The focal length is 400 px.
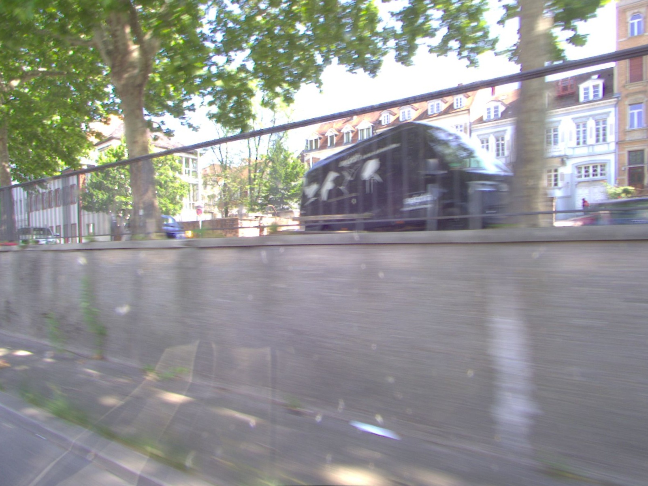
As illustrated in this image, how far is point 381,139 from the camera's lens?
10.3 feet

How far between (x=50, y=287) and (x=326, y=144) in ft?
16.0

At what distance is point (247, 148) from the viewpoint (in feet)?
13.2

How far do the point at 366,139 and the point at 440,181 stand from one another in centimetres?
424

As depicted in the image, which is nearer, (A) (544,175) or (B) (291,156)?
(B) (291,156)

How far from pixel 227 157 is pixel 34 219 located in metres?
4.38

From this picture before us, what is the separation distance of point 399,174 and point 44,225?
5979 mm

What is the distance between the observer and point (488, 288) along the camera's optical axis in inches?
102

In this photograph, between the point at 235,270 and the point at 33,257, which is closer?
the point at 235,270

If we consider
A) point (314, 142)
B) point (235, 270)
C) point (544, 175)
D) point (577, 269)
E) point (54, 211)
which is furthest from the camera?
point (54, 211)

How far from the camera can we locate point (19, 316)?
6.32m

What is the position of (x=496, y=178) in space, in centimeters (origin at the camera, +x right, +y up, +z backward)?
(278, 99, -643)

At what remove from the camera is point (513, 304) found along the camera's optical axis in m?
2.53

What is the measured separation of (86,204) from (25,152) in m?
27.5

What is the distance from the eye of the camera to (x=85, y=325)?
5.25 metres

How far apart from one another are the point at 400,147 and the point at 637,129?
56.4 inches

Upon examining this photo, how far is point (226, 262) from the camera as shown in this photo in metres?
3.90

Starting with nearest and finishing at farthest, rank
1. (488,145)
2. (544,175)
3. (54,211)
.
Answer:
(488,145) < (544,175) < (54,211)

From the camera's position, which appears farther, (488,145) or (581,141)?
(488,145)

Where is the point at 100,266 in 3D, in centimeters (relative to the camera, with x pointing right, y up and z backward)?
(-289, -29, -512)

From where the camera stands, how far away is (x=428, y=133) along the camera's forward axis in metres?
2.90

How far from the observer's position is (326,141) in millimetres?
3458

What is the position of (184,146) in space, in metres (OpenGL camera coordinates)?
(-1.54, 1.03, -4.43)
